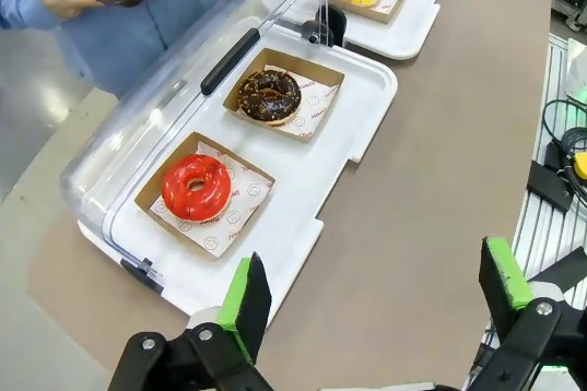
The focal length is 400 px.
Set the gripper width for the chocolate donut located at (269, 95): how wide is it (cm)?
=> I'd put it at 9.0 cm.
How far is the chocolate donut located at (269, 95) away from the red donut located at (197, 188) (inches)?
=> Looks like 6.7 in.
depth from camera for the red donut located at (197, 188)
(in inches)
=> 19.7 in or so.
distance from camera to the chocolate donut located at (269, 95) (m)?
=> The depth is 0.574 m.
